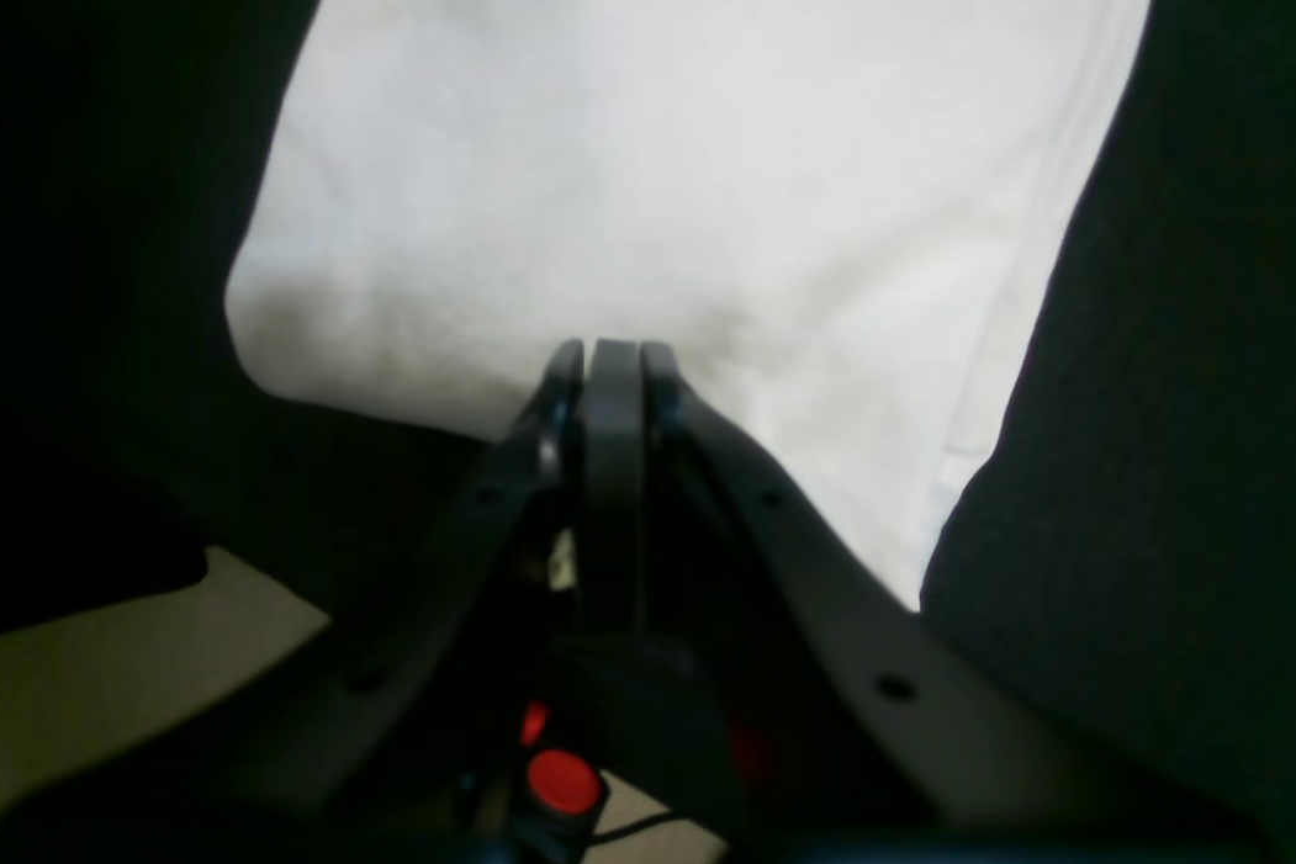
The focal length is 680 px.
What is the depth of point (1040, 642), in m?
0.174
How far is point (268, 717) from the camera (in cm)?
5.3
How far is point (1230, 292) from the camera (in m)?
0.154
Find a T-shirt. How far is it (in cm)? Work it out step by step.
Pixel: (699, 185)
Opposite edges: (300, 59), (1040, 307)
Apparent span = √((1040 - 300)² + (307 - 59)²) = 780 px
Actual span ≈ 21.9 cm
Depth = focal length · actual span / apparent span = 680 · 21.9 / 780 = 19.1 cm
